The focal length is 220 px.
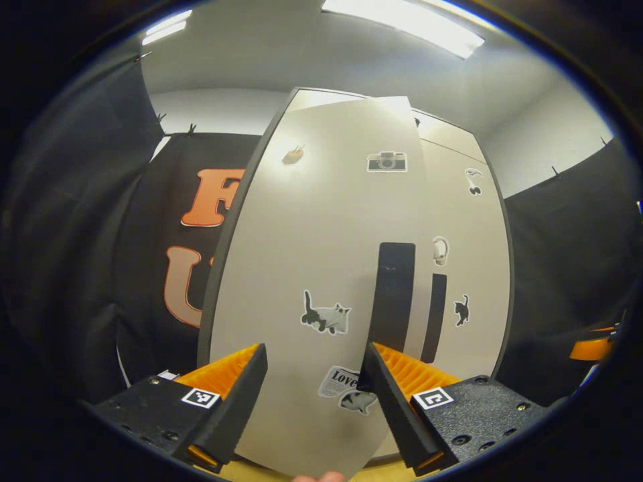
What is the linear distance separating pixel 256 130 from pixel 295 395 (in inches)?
45.64

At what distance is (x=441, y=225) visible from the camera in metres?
0.302

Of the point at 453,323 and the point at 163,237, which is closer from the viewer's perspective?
the point at 453,323

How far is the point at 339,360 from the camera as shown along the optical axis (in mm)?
207

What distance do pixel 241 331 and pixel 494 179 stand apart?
584 millimetres

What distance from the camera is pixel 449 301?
26.3 centimetres

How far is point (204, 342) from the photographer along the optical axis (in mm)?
216

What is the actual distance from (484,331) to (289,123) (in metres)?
0.543

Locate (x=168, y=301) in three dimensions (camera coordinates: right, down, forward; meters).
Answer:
(-0.546, 0.243, 0.592)

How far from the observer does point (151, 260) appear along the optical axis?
0.604 m

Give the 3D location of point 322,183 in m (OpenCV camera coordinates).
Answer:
(0.001, -0.089, 0.280)

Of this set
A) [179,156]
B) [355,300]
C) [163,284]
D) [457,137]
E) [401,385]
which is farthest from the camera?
[179,156]

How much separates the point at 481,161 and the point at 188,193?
3.158 feet

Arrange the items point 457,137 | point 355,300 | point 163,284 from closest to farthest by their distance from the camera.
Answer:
point 355,300, point 457,137, point 163,284

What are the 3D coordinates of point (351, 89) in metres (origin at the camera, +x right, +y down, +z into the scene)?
(0.249, -1.426, 1.336)

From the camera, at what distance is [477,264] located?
0.928 ft

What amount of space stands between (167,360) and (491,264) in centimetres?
105.4

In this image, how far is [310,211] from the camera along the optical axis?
0.881 ft

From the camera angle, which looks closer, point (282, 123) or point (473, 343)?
point (473, 343)

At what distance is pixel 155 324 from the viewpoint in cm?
55.8

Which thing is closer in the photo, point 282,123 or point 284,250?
point 284,250

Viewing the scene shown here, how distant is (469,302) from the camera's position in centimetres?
26.3

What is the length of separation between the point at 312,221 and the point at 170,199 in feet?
2.428
